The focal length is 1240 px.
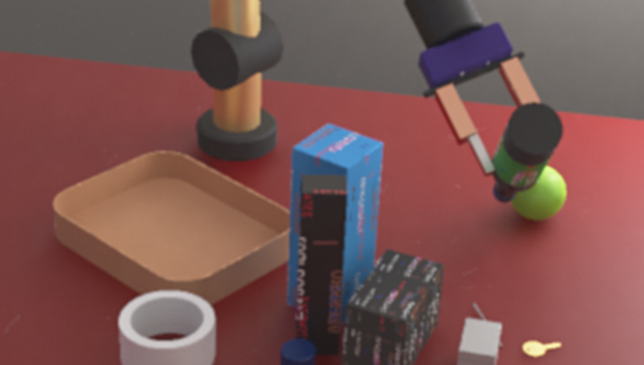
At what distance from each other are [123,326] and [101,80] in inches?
26.26

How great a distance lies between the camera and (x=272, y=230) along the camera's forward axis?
153.5 cm

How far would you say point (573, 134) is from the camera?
1.785 meters

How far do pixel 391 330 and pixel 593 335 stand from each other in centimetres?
25.9

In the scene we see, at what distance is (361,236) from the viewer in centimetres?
135.2

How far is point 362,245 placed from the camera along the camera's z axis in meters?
1.363

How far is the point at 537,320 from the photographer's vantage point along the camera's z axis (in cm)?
140.3

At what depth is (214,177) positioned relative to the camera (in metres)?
1.579

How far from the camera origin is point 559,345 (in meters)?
1.360

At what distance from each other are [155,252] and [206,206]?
0.117m

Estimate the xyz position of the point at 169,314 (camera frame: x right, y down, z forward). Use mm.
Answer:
(-164, 142, 1348)

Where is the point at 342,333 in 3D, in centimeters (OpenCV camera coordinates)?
(2.3, 16.6, 136.9)

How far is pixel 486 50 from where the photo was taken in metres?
1.464

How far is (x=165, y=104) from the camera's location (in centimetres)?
181.4

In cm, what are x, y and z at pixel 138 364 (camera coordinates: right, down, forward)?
(-18.7, 18.5, 128.0)
